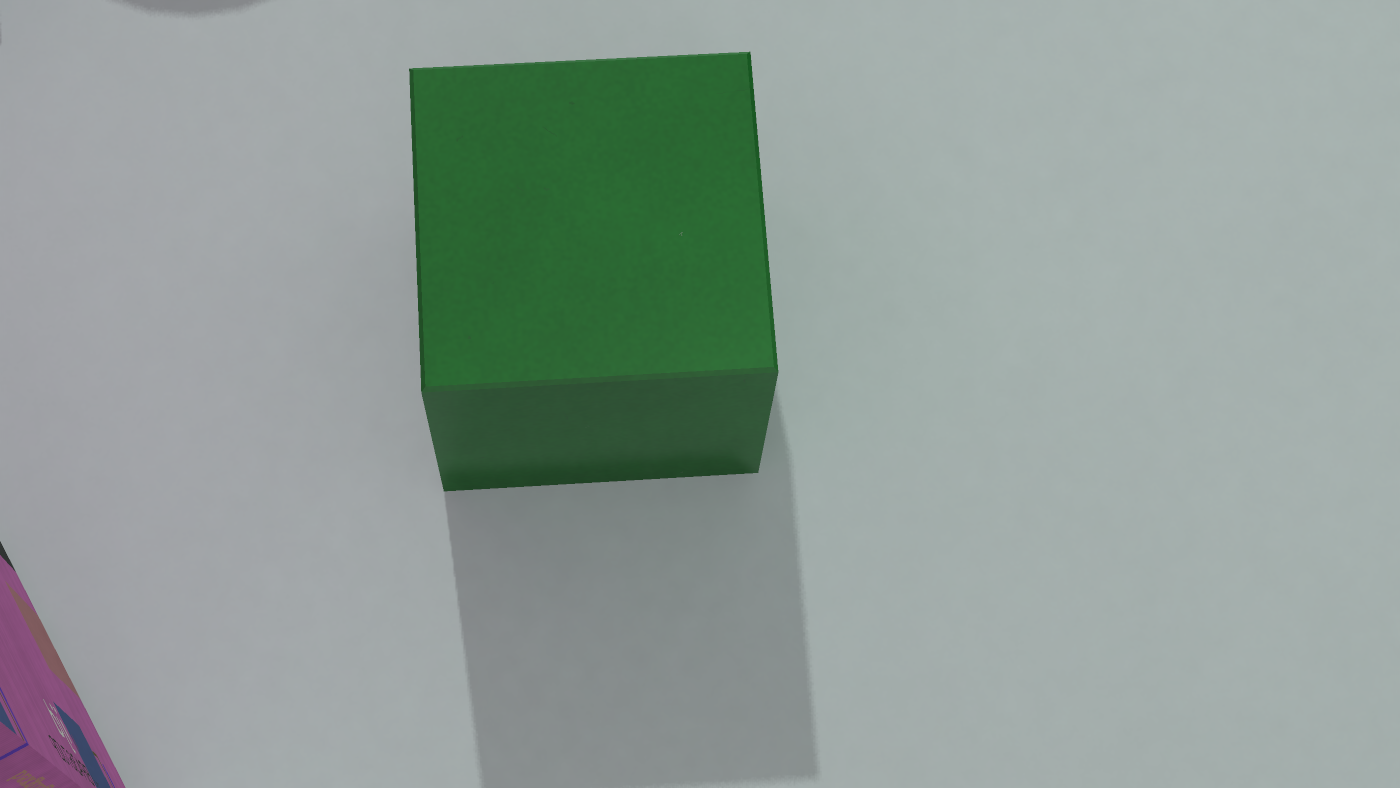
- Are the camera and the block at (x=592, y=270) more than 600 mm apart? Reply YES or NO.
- NO
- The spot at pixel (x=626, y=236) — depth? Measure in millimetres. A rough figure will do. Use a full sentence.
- The camera depth at the spot at pixel (x=626, y=236) is 285 mm.
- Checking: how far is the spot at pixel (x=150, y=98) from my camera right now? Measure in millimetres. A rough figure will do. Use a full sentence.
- The camera is separated from the spot at pixel (x=150, y=98) by 334 mm.
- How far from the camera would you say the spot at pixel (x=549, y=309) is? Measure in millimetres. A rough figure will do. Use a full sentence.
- The distance from the camera to the spot at pixel (x=549, y=309) is 282 mm.
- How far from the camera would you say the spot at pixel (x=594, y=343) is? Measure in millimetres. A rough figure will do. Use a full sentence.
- The distance between the camera and the spot at pixel (x=594, y=343) comes out to 281 mm.
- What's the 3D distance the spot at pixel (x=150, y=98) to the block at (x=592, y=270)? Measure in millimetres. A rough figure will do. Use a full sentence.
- The 3D distance between the spot at pixel (x=150, y=98) and the block at (x=592, y=270) comes to 85 mm.
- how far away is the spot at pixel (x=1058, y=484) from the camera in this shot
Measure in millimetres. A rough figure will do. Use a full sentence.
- Measured from the camera, the spot at pixel (x=1058, y=484) is 321 mm away.
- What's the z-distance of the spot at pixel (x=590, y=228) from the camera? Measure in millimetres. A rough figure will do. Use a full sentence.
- Relative to the camera, the spot at pixel (x=590, y=228) sits at a depth of 285 mm.
